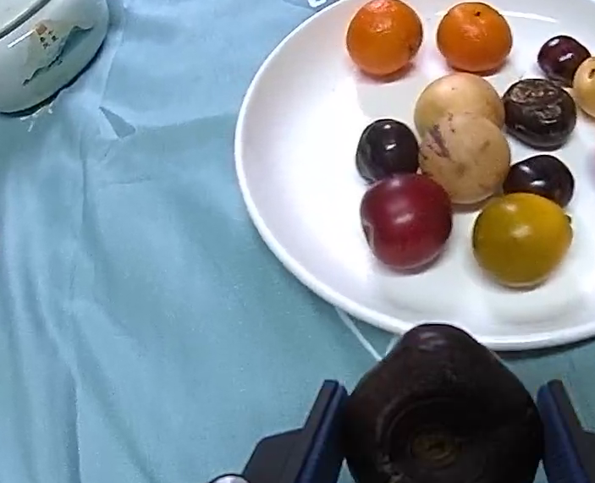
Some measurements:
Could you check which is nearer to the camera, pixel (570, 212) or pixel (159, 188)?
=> pixel (570, 212)
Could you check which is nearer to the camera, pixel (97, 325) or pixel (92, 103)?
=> pixel (97, 325)
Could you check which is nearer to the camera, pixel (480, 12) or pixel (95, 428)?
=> pixel (95, 428)
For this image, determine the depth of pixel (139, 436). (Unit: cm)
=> 22.3
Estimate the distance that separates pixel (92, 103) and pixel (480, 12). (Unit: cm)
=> 27.2
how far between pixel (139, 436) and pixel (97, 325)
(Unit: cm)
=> 6.6
